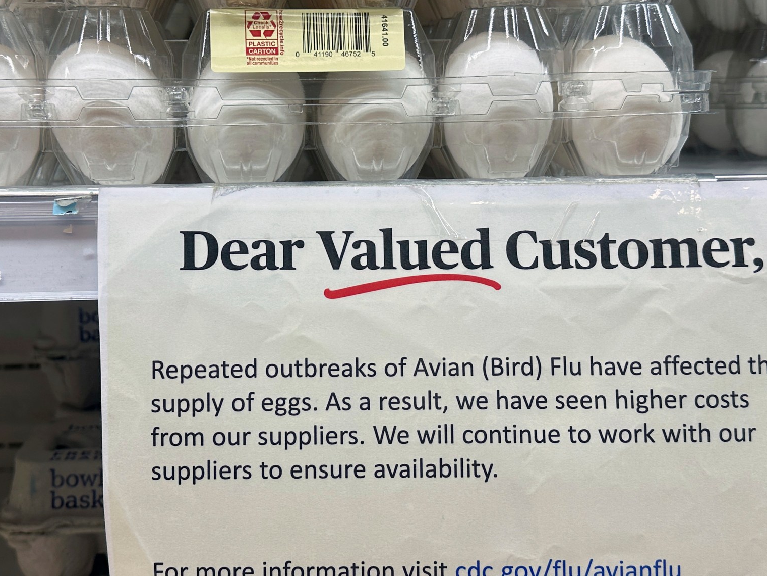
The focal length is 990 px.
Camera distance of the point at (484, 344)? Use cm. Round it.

~35 centimeters

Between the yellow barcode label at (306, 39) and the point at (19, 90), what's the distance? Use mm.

~107 millimeters

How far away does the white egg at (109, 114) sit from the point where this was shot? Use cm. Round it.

~36 centimeters

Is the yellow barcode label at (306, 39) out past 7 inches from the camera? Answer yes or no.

yes

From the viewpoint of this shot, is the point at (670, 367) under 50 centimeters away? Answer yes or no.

yes

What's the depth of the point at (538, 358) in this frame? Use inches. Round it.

~14 inches

